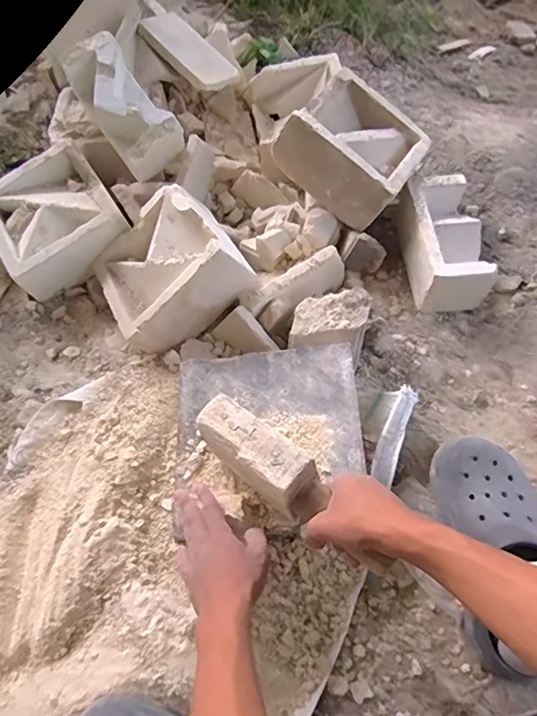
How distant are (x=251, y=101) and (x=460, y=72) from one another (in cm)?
64.7

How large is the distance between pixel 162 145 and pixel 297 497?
23.22 inches

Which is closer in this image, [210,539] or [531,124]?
[210,539]

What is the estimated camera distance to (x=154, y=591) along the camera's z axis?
59.1cm

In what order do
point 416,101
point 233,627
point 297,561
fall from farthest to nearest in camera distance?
point 416,101, point 297,561, point 233,627

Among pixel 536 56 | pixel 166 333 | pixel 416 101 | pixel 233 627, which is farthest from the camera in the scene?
pixel 536 56

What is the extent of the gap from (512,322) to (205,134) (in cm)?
67.7

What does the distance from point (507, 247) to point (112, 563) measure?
0.778 metres

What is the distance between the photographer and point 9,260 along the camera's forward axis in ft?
2.624

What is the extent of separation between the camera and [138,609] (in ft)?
1.905

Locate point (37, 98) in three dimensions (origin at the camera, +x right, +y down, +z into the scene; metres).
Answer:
(-0.517, -0.582, 1.136)

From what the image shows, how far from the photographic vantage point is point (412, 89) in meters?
1.047

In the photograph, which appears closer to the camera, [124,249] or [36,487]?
[36,487]

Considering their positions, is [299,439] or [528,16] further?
[528,16]

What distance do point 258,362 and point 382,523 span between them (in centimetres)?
32.5

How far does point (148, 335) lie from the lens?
29.34 inches

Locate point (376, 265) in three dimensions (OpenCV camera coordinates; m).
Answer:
(0.179, -0.153, 0.838)

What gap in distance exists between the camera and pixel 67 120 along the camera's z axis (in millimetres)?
892

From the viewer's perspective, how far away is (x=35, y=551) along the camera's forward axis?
0.637 metres

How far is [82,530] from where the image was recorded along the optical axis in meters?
0.619

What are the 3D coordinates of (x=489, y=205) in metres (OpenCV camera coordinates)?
(0.388, -0.268, 0.892)

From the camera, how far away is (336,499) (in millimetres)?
497

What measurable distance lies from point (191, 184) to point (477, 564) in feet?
2.379
